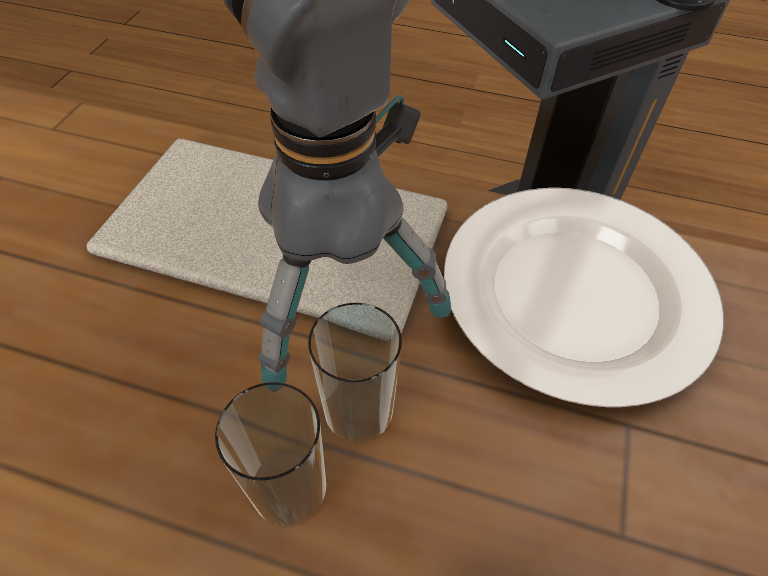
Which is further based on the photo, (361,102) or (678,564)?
(678,564)

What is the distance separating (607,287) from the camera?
610mm

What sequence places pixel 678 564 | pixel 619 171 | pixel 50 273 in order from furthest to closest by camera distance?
1. pixel 619 171
2. pixel 50 273
3. pixel 678 564

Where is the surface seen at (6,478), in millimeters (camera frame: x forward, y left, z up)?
(485, 318, -161)

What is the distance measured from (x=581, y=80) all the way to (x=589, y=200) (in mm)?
220

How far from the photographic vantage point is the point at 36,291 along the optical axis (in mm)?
605

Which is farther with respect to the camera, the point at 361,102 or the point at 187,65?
the point at 187,65

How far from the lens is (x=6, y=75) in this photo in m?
2.335

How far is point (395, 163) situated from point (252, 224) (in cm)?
145.2

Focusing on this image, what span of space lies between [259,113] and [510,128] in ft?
3.130

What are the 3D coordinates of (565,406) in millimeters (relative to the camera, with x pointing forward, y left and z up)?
(531, -167, -109)

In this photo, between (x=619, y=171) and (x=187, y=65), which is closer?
(x=619, y=171)

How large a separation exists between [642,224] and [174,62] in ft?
7.491

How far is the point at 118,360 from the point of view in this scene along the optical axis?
0.555m

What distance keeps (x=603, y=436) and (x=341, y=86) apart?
1.289ft

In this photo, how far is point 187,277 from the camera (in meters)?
0.603

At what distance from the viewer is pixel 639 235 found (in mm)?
638

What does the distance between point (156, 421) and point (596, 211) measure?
51.3 cm

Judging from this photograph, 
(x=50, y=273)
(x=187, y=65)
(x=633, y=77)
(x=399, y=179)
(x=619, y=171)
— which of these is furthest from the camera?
(x=187, y=65)

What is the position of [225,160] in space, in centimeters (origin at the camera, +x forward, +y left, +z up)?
(70.7, 19.5, 15.7)

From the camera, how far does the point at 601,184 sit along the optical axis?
3.884 feet

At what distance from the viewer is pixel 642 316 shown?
0.587 m

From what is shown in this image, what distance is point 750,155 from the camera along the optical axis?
2081 millimetres
